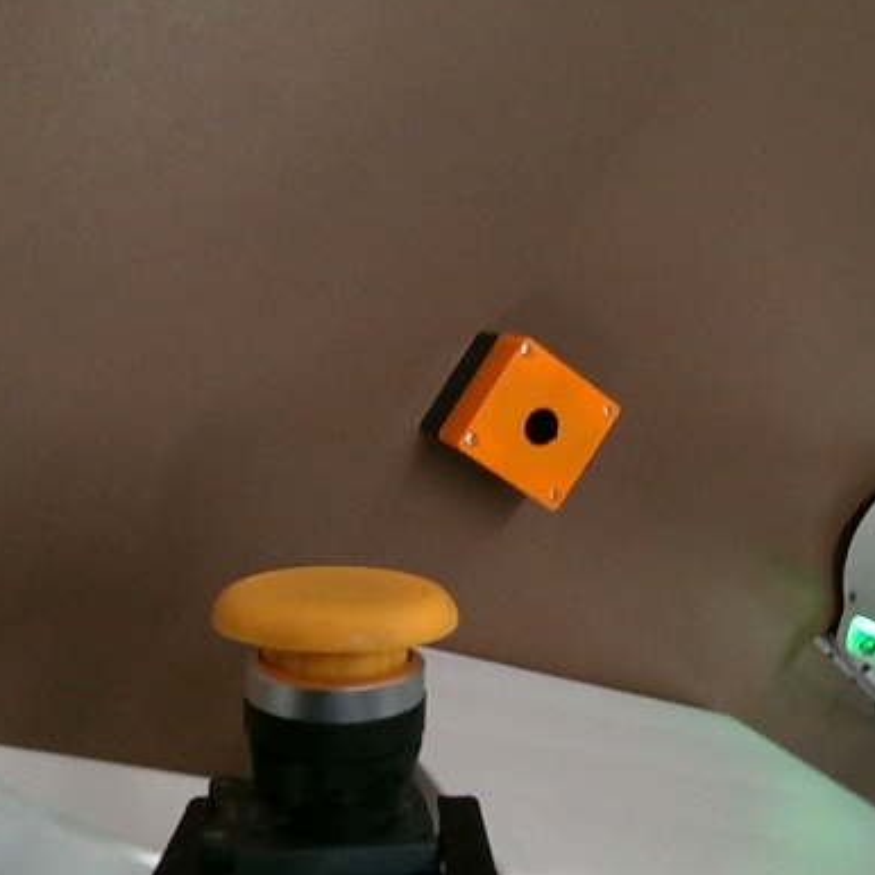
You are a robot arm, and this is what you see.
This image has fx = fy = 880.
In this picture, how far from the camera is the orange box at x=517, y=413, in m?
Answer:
0.488 m
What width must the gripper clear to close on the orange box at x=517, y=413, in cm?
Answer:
9.6 cm
